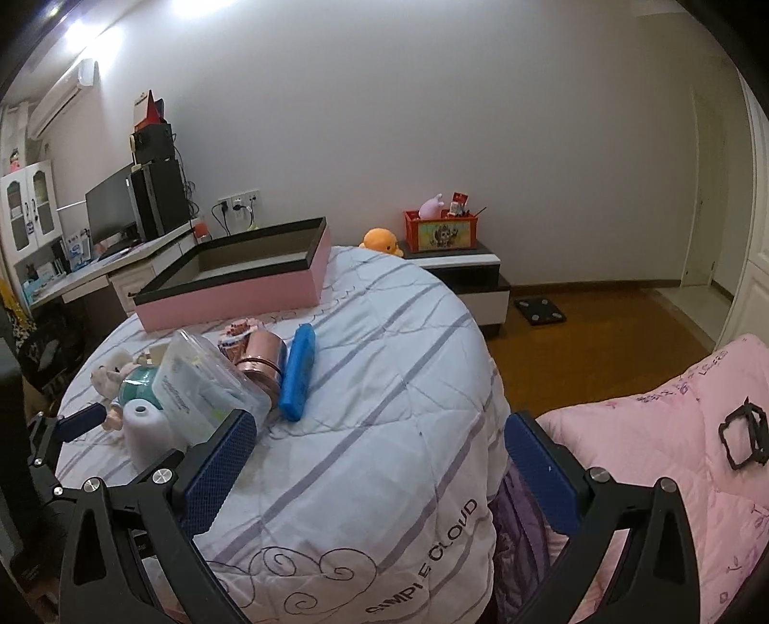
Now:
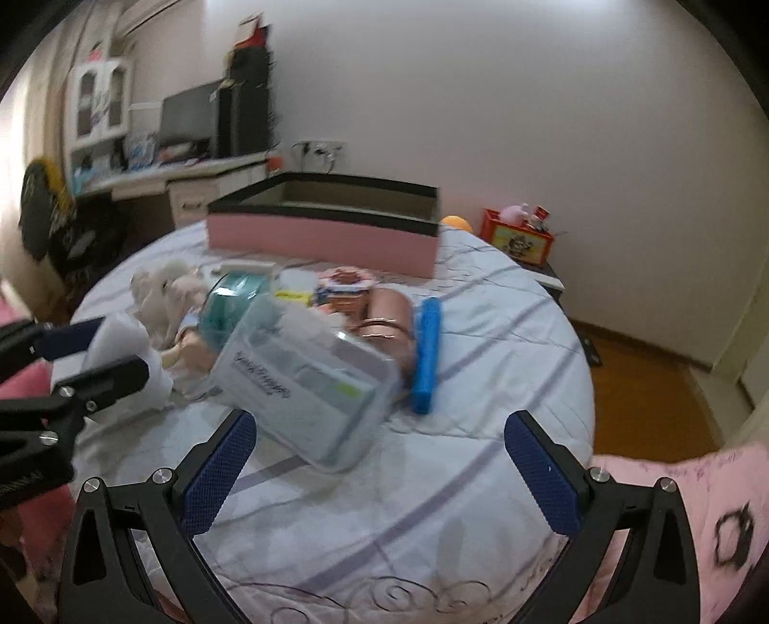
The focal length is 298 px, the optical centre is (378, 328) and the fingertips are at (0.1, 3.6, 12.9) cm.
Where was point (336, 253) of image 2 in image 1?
[239, 308]
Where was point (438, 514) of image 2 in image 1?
[304, 495]
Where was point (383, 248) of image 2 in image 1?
[273, 292]
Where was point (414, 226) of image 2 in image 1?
[286, 266]
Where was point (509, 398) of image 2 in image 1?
[374, 389]
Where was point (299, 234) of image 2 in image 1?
[207, 302]
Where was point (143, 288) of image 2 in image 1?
[102, 379]
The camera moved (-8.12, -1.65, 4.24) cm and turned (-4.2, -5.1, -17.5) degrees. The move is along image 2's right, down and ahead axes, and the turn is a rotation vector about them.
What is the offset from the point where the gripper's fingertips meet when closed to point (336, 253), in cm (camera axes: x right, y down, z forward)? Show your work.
Match in image 1: (239, 308)
Lens distortion: too large to triangulate
Estimated depth ≈ 30.4 cm
Right of the camera ≈ -4.4 cm
Down from the camera ≈ -7.9 cm
Offset = (right, down, depth) - fingertips = (-4.4, -7.9, 30.4) - (0.1, 3.6, 12.9) = (-4.5, -11.5, 17.5) cm
If I closed now, would that point be between the fingertips? no
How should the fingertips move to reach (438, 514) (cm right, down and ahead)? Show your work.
Match in image 1: (304, 495)
Lens distortion: too large to triangulate
Estimated depth ≈ 11.6 cm
Right of the camera ≈ 2.8 cm
Down from the camera ≈ 8.6 cm
Offset = (right, down, depth) - fingertips = (2.8, 8.6, 11.6) - (0.1, 3.6, 12.9) = (2.7, 5.0, -1.3) cm
If I closed now, would that point be between the fingertips? no
